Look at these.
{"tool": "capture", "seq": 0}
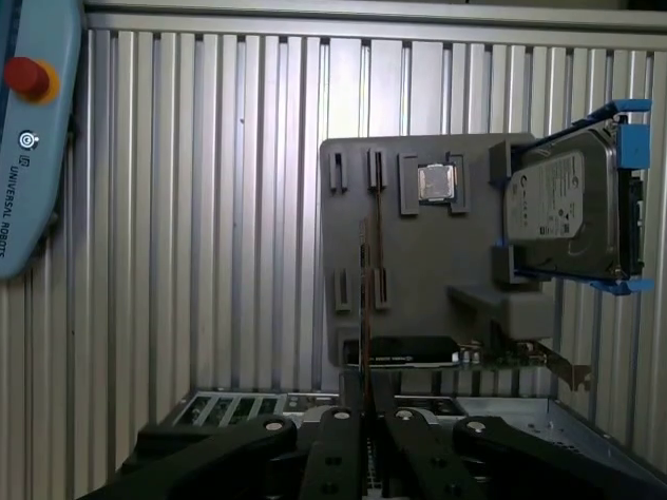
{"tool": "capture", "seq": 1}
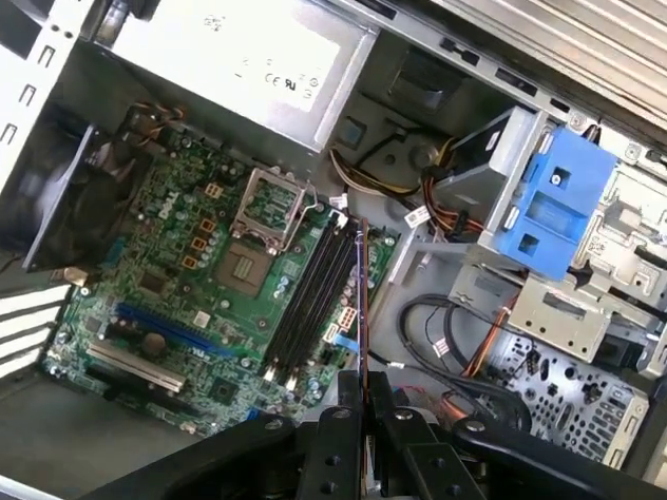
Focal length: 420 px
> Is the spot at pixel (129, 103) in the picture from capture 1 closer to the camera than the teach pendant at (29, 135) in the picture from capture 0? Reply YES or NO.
YES
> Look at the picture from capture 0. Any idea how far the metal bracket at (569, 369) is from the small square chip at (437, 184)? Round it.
7 in
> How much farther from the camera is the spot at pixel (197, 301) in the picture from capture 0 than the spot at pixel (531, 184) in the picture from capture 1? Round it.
6 in
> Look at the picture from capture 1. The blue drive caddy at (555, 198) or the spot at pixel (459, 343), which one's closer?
the blue drive caddy at (555, 198)
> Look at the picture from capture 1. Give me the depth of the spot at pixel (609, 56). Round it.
9 in
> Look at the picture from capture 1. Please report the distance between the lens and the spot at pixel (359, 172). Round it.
15 in
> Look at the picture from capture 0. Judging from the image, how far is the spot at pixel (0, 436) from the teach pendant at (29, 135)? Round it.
11 in
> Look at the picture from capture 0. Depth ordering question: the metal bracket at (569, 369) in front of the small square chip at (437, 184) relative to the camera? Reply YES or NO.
YES
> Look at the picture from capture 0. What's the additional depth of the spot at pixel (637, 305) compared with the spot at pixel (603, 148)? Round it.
6 in
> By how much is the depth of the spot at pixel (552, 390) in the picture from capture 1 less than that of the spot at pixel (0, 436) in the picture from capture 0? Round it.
3 in
